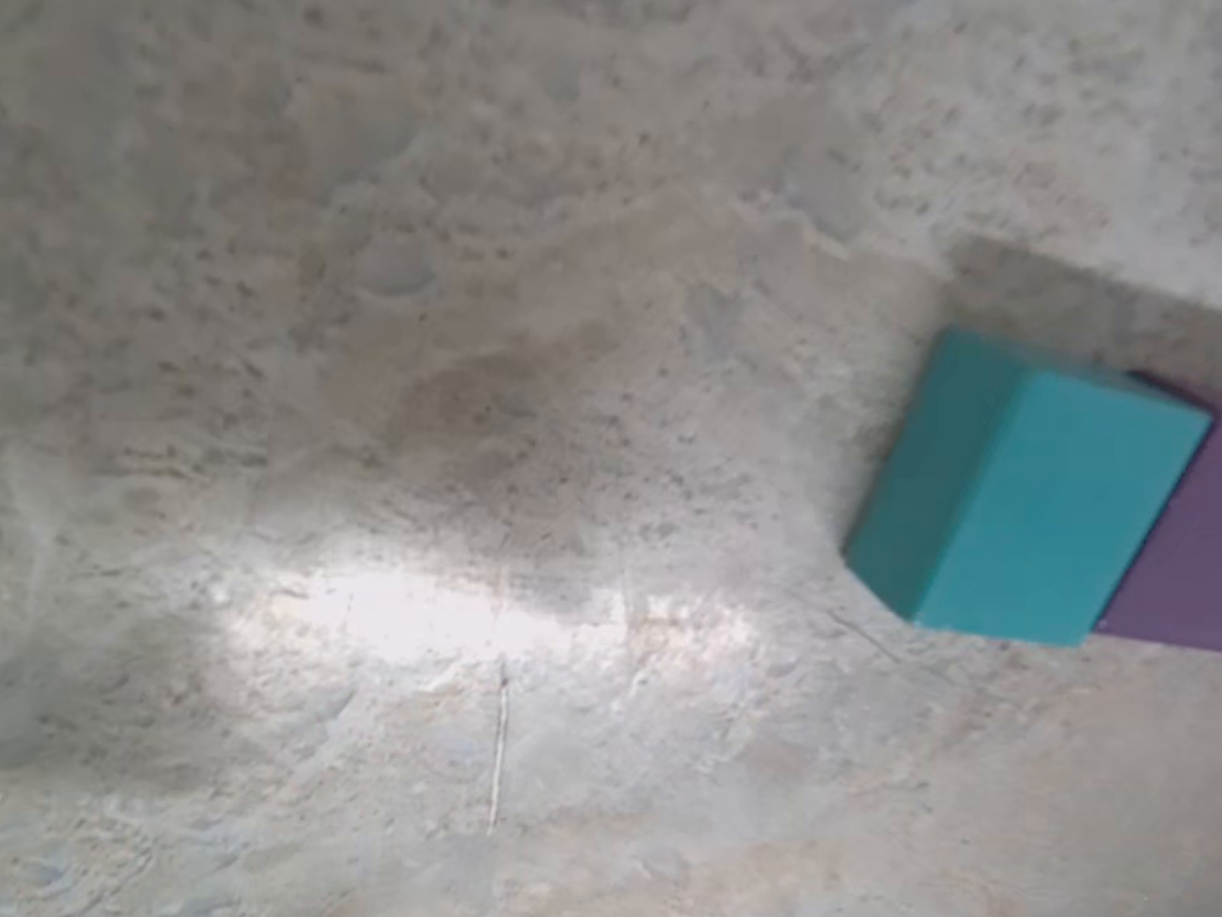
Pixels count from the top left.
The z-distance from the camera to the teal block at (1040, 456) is 0.101 meters.
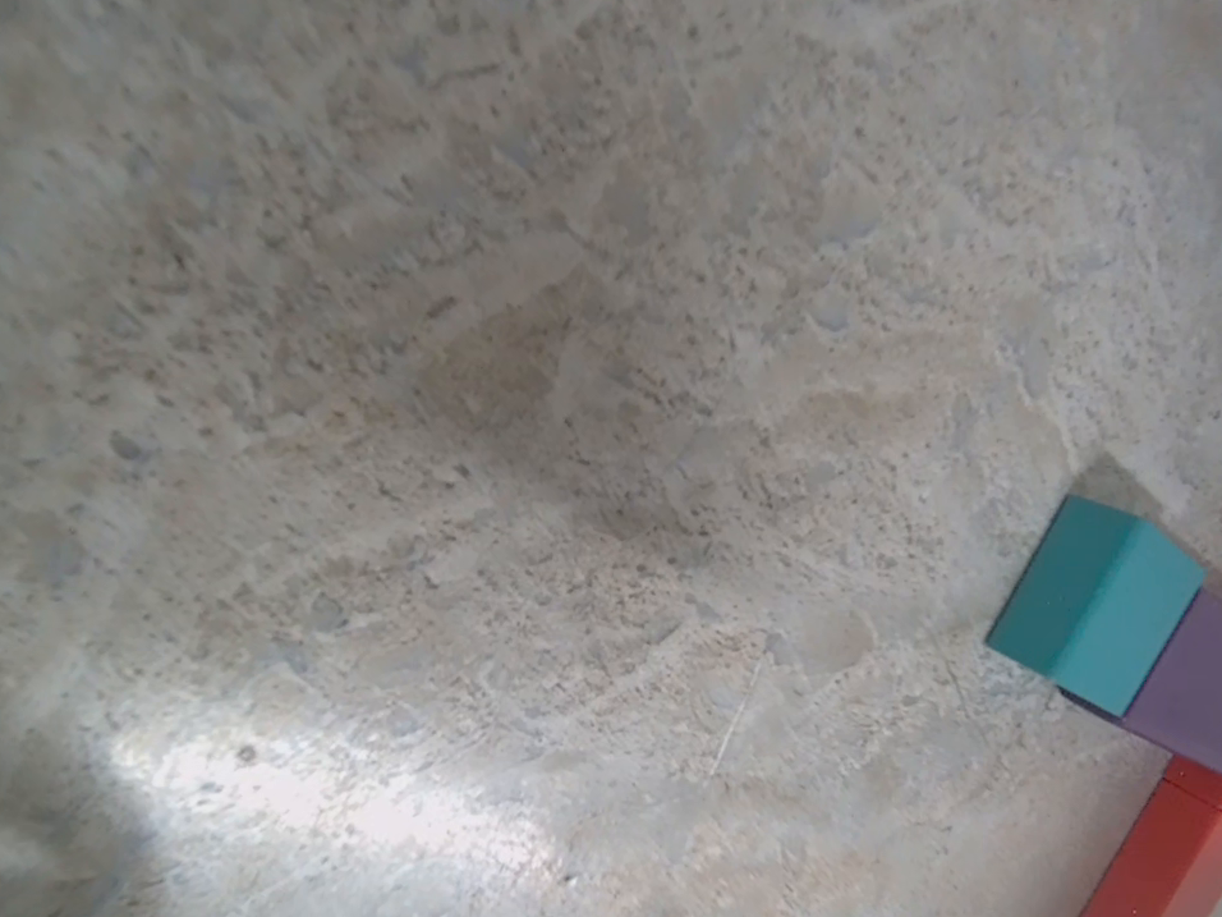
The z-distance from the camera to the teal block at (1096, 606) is 0.148 meters.
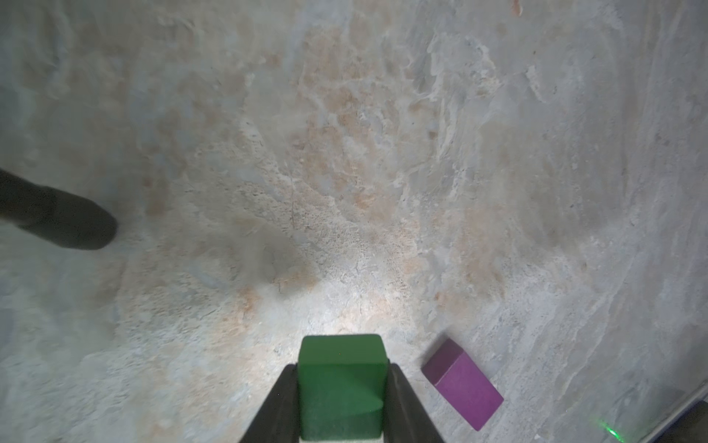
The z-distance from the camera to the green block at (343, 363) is 0.078 meters.
